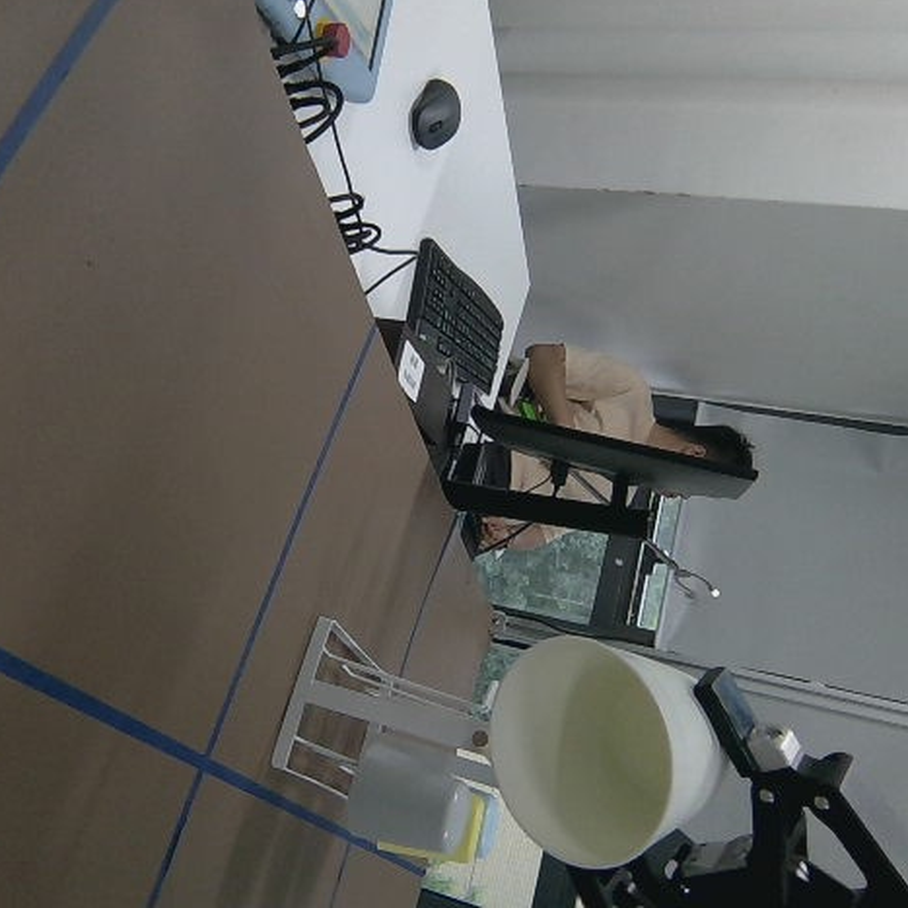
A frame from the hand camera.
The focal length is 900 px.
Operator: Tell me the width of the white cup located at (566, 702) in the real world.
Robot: approx. 9.7 centimeters
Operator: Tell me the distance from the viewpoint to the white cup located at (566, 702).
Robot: approx. 43.3 centimeters
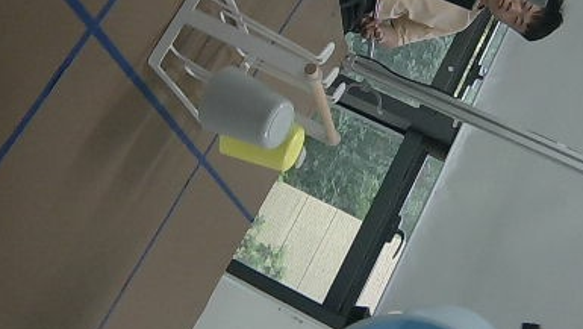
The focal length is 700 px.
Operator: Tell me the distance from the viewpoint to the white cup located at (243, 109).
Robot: approx. 73.7 centimeters
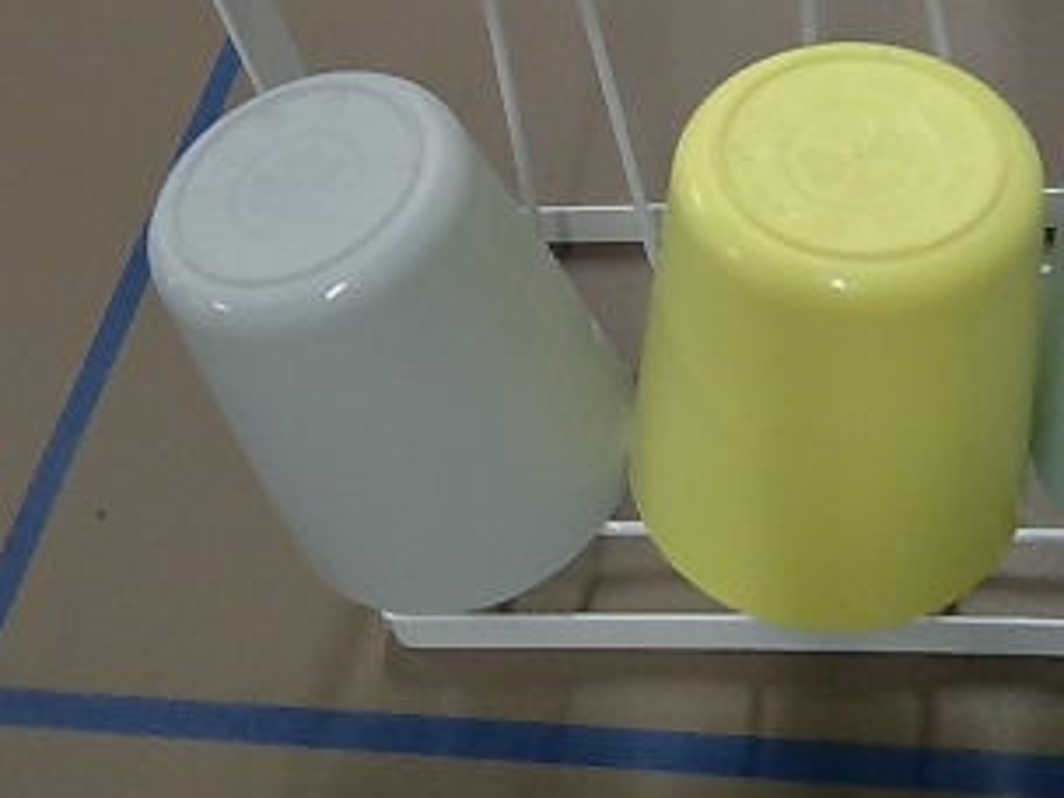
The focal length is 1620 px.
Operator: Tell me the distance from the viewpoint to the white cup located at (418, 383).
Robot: approx. 26.3 centimeters
